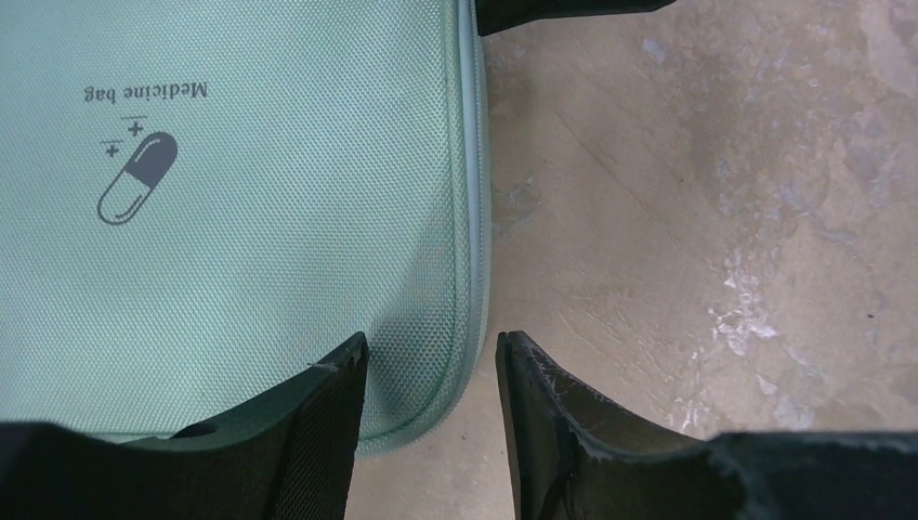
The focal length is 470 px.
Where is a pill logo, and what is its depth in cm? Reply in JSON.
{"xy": [142, 173], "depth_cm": 17.8}
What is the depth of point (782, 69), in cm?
22.9
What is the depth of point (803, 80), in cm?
22.7
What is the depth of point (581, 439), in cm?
6.9
